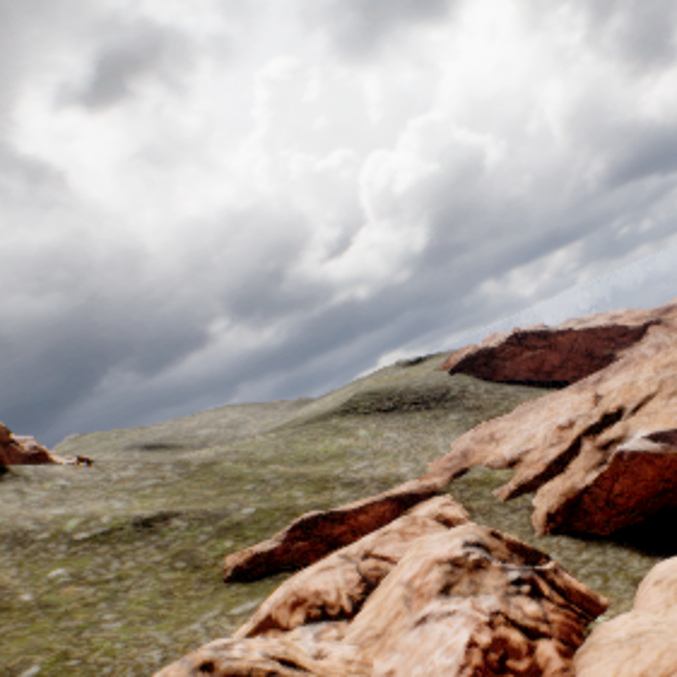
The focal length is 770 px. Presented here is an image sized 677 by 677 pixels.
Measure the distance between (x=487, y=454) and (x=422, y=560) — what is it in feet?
96.6

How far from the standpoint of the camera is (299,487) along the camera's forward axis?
68.4 metres

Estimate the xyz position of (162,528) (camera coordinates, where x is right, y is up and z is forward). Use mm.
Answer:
(-13780, -15736, 63303)

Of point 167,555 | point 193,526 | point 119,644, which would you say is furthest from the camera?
point 193,526

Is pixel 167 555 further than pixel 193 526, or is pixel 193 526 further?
pixel 193 526

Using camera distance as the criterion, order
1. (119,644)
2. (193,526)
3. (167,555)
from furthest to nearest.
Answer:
(193,526) → (167,555) → (119,644)

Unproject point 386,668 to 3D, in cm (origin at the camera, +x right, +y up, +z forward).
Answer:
(212, -1536, 3375)

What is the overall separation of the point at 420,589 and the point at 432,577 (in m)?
0.88

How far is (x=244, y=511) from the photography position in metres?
64.5

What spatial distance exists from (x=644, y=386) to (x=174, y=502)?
41.6m

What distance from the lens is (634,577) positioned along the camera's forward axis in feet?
135

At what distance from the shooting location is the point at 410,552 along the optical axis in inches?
1664

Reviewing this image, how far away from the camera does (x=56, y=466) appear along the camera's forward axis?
81149 mm

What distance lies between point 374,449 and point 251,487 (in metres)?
13.2

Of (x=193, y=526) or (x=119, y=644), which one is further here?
(x=193, y=526)

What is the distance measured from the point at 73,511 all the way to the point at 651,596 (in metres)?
50.6

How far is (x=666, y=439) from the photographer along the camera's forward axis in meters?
47.6

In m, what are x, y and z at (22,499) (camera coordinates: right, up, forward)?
(-27.66, -15.27, 73.53)

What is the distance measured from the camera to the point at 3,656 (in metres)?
46.5

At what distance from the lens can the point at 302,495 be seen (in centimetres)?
6638

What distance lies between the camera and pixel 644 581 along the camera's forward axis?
1548 inches

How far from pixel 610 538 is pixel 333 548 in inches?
777
